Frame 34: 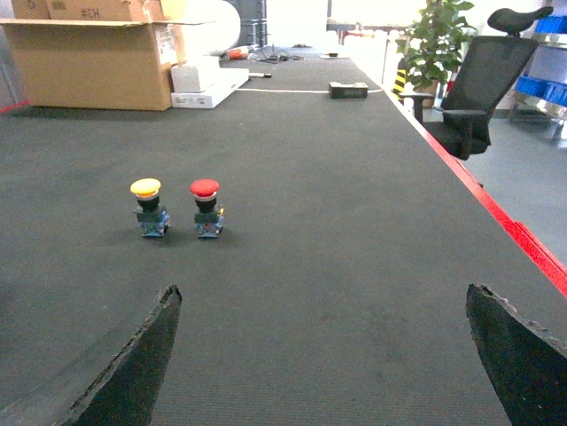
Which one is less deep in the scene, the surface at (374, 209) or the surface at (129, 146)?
the surface at (374, 209)
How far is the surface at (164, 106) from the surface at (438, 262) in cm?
96.5 centimetres
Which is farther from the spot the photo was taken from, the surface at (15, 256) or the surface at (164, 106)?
the surface at (164, 106)
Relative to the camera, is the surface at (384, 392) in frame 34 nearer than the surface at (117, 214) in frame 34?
yes
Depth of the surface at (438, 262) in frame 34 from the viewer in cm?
47.3 centimetres
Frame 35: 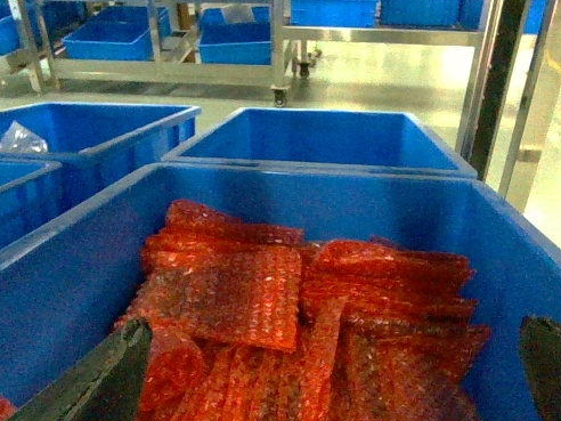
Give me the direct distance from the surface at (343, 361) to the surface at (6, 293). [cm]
22.2 centimetres
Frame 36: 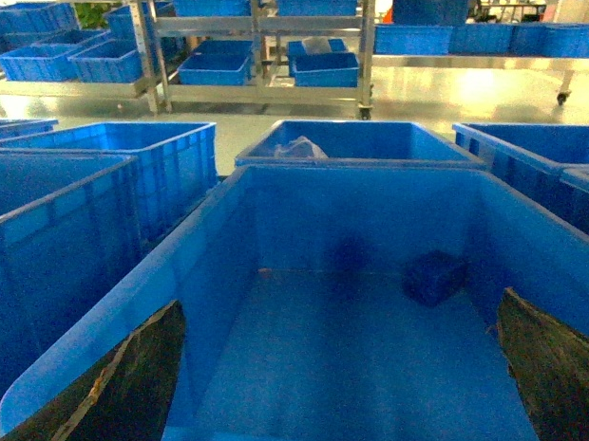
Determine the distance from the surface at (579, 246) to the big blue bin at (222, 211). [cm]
30.6 centimetres
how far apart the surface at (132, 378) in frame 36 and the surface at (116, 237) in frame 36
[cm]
48.6 centimetres
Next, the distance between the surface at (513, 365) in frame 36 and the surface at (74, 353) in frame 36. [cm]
17.3 centimetres
